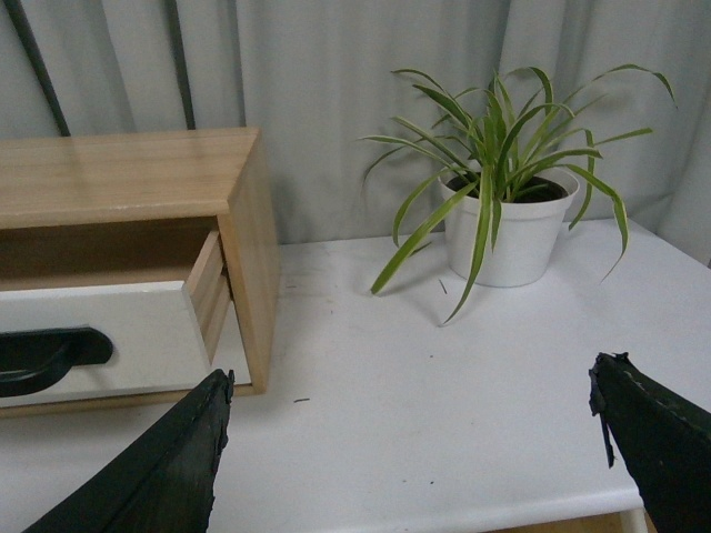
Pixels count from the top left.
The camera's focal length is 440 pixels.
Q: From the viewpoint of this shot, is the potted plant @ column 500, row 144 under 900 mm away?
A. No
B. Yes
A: B.
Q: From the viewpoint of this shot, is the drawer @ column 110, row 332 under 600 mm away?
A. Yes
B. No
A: A.
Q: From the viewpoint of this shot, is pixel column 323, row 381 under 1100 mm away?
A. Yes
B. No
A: A.
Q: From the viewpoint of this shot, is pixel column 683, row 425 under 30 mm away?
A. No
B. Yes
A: A.
